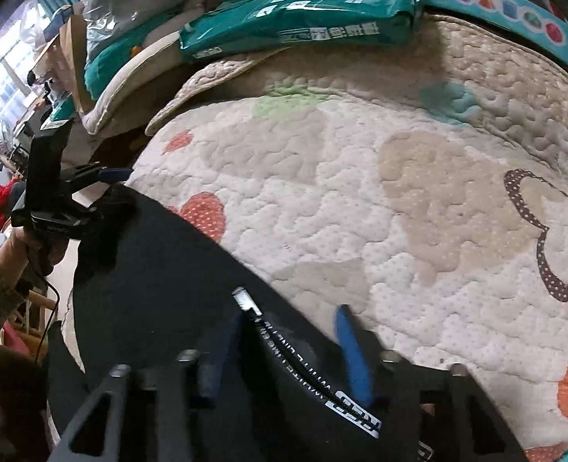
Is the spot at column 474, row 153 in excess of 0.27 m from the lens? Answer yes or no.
No

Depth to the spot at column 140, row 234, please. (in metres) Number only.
0.174

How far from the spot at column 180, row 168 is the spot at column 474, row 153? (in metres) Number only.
0.246

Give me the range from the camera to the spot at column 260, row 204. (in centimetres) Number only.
15.7

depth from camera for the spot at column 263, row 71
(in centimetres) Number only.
22.5

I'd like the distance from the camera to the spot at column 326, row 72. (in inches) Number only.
7.6

